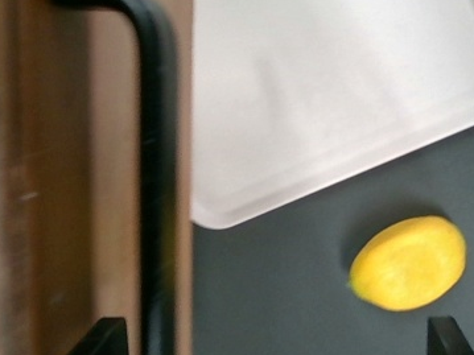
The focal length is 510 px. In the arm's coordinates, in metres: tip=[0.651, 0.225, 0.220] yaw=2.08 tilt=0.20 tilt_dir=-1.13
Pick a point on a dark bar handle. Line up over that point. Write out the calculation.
Dark bar handle: at (156, 217)
Where the gripper would land: (354, 184)
Error right in the image: about -0.026 m
Error up in the image: about 0.037 m (measured parallel to the ground, though from here the point appears below the landing spot)
Image right, in the arm's axes = (cos(yaw), sin(yaw)) = (cos(2.08), sin(2.08)) = (-0.487, 0.873)
Image up, in the arm's axes = (-sin(yaw), cos(yaw)) = (-0.873, -0.487)
Move = error right * image right + error up * image up = -0.026 * (-0.487, 0.873) + 0.037 * (-0.873, -0.487) = (-0.020, -0.041) m
Target = tip + move = (0.651, 0.225) + (-0.020, -0.041) = (0.631, 0.184) m
Length of the move = sqrt((-0.020)^2 + (-0.041)^2) = 0.046 m
Lined up before moving (within 0.02 m)? 0.046 >= 0.02, so no
